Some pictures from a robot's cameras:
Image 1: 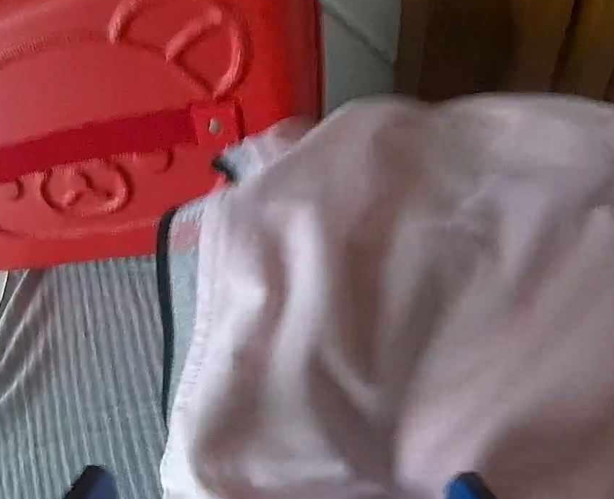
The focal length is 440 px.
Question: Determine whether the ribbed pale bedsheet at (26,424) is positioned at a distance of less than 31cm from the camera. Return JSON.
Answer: {"result": true}

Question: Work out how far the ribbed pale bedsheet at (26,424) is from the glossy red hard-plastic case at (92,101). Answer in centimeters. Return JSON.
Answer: {"result_cm": 18.8}

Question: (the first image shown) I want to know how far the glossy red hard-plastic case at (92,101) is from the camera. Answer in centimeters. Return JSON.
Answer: {"result_cm": 21.9}

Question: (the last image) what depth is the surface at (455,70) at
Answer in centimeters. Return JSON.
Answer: {"result_cm": 51.0}

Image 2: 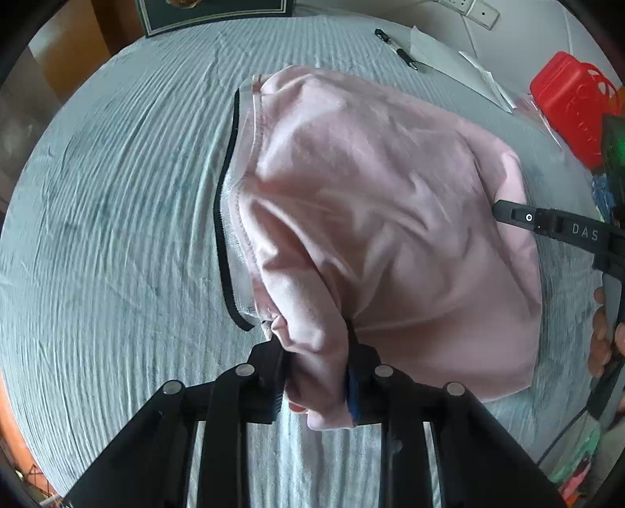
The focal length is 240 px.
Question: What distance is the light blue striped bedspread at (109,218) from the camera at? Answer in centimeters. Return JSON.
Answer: {"result_cm": 13.1}

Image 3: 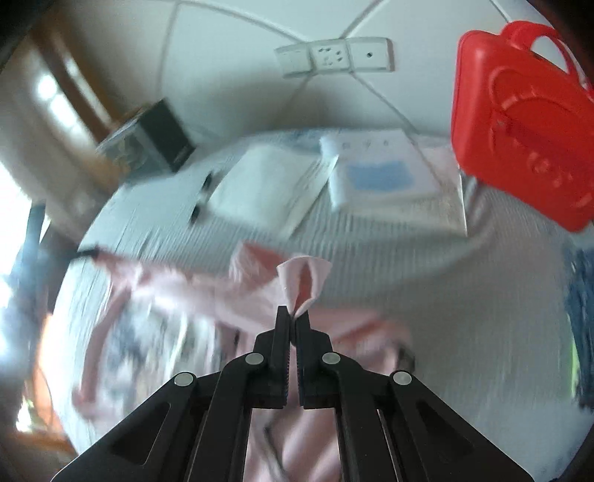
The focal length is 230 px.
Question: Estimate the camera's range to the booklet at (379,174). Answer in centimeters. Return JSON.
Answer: {"result_cm": 29.6}

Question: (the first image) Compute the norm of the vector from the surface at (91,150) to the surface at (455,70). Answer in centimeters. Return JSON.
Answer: {"result_cm": 44.2}

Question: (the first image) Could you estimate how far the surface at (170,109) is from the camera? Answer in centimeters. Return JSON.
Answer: {"result_cm": 22.5}

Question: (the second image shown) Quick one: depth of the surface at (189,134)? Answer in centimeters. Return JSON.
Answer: {"result_cm": 15.5}

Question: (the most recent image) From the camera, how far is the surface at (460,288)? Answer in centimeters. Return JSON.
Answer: {"result_cm": 19.4}

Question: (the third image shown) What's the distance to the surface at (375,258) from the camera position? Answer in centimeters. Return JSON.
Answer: {"result_cm": 23.8}

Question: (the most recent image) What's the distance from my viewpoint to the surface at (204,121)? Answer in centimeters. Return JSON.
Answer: {"result_cm": 60.5}

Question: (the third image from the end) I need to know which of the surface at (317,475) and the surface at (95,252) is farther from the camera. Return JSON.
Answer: {"result": "surface at (95,252)"}

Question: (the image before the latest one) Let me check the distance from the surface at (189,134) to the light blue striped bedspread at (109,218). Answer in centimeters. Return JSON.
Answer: {"result_cm": 9.1}

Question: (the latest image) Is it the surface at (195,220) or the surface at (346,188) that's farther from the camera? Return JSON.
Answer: {"result": "surface at (195,220)"}

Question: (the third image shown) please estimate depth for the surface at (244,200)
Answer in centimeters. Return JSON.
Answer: {"result_cm": 33.2}

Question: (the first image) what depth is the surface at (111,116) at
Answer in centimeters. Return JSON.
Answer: {"result_cm": 22.7}

